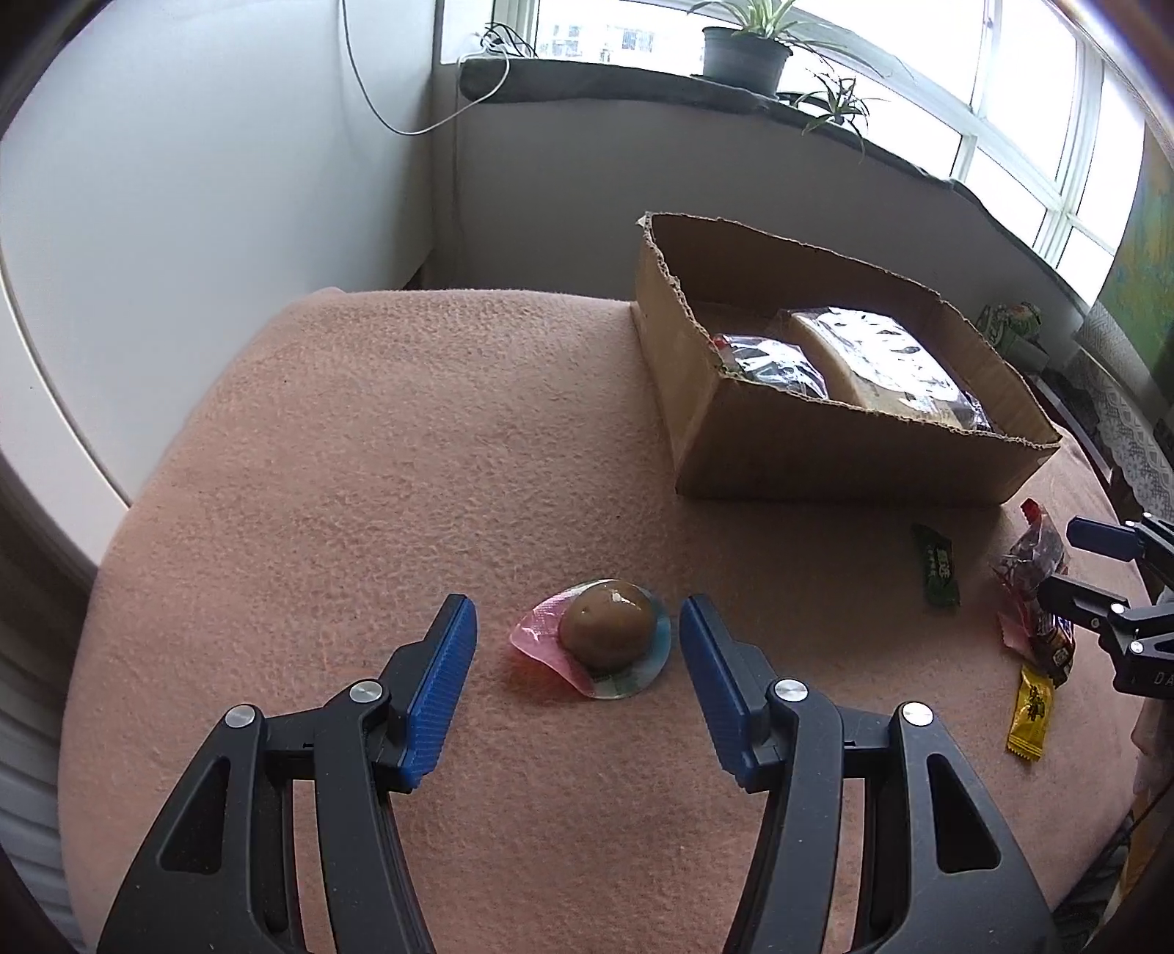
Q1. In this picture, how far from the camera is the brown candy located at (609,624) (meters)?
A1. It's about 0.126 m away.

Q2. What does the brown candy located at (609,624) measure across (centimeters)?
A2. It measures about 2.9 cm.

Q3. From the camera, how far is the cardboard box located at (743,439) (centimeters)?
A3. Approximately 14.4 cm.

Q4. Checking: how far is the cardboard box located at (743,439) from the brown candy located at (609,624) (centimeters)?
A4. Close to 7.5 cm.

